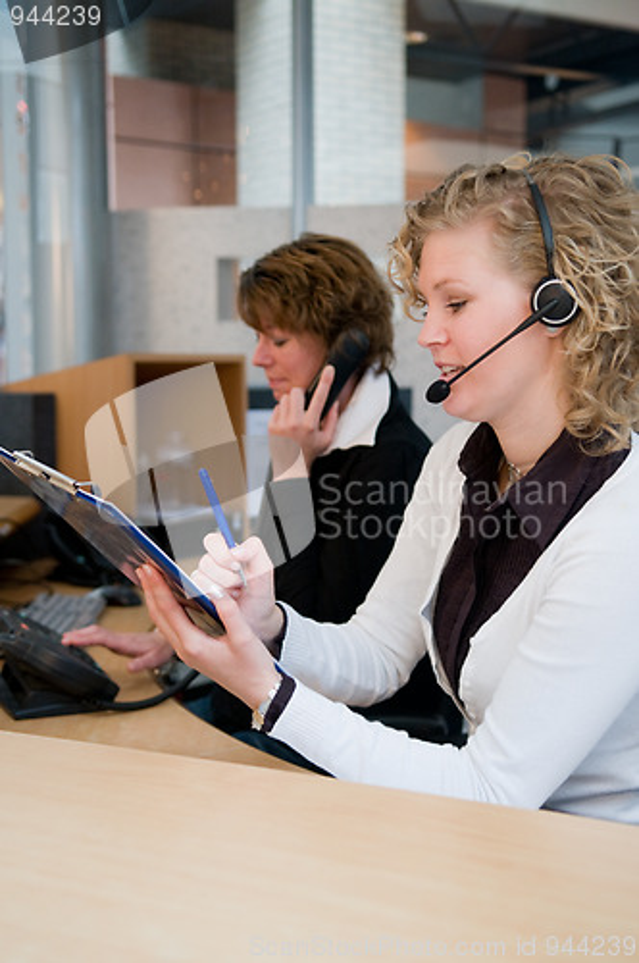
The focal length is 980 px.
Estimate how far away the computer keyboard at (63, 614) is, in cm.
160.3
